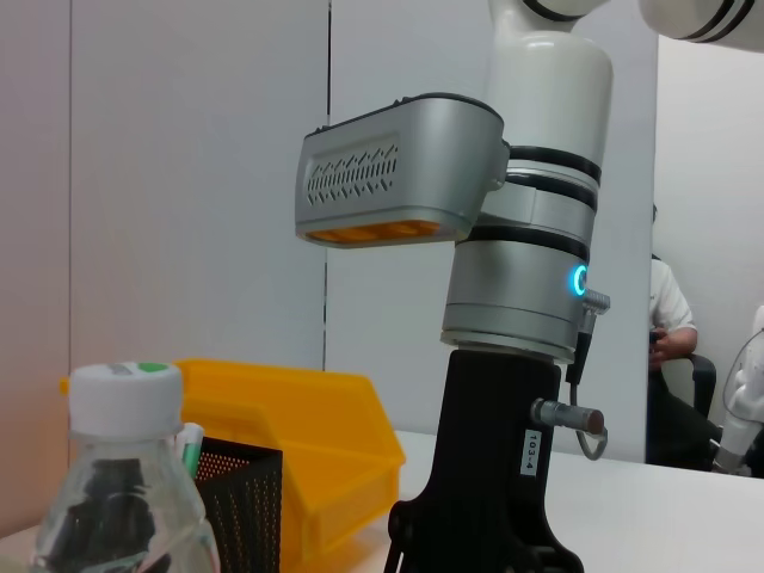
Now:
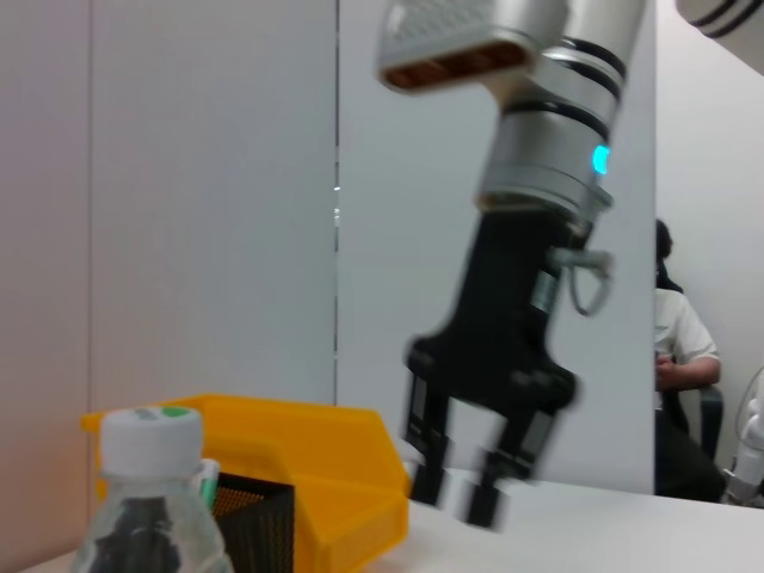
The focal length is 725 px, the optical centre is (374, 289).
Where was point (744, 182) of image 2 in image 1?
[737, 153]
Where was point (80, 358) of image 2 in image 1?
[59, 320]
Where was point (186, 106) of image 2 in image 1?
[170, 59]
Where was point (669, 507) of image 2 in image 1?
[661, 476]
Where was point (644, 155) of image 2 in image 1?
[643, 118]
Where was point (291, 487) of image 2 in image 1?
[279, 452]
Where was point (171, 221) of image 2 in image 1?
[154, 179]
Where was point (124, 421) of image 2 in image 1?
[95, 376]
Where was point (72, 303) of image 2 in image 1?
[50, 263]
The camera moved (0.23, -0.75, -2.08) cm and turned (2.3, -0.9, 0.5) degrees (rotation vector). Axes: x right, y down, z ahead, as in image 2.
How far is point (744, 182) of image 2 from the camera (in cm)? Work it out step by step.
Same point in image 1: (737, 153)
Lens distortion: small
Without the rotation = (737, 153) rotated by (-2.3, 0.9, -0.5) degrees = (748, 179)
Disparity in x = 748 - 744 = 4 px, too small to triangulate
Depth by eye: about 240.9 cm
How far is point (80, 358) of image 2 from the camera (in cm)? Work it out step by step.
Same point in image 1: (59, 320)
Lens distortion: small
Without the rotation = (59, 320) rotated by (-2.3, 0.9, -0.5) degrees = (72, 352)
Disparity in x = 72 - 80 = -8 px, too small to triangulate
Depth by eye: about 63.0 cm
